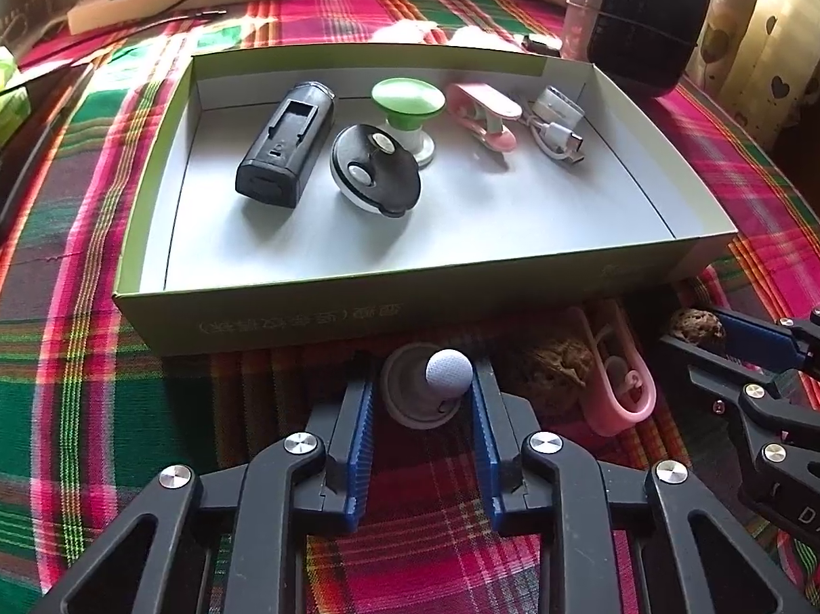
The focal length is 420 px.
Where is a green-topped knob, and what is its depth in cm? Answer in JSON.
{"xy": [408, 111], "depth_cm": 16.6}
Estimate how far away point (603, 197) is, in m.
0.202
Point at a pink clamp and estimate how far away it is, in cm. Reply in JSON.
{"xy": [484, 114], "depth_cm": 20.3}
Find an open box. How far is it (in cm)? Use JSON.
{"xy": [299, 318], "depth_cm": 11.4}
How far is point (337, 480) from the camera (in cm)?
7.1
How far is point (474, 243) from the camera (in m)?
0.167
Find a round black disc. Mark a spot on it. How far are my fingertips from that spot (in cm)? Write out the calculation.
Where the fingertips would meet: at (420, 365), depth ≈ 13.1 cm
Round black disc: at (377, 170), depth ≈ 15.6 cm
Ahead = object depth − fingertip depth = 15.6 − 13.1 = 2.5 cm
Right of the fingertips ≈ -1.6 cm
Down from the fingertips ≈ -6.8 cm
Straight-line distance = √(ahead² + right² + down²) = √(2.5² + (-1.6)² + (-6.8)²) = 7.4 cm
